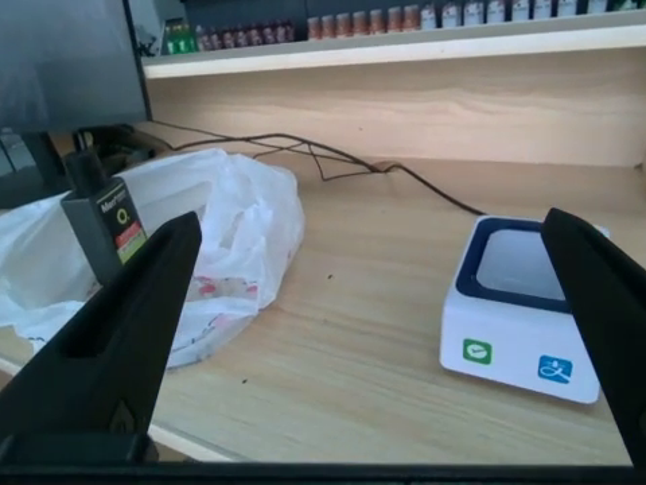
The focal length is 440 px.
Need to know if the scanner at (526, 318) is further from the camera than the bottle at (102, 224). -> No.
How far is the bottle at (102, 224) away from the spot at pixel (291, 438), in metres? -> Approx. 0.299 metres.
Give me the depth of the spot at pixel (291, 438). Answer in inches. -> Approx. 11.7 inches.
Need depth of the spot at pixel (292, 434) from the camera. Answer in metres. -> Approx. 0.300 metres.
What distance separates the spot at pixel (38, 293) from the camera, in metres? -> Approx. 0.453 metres.
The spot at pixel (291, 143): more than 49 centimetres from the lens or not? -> Yes.
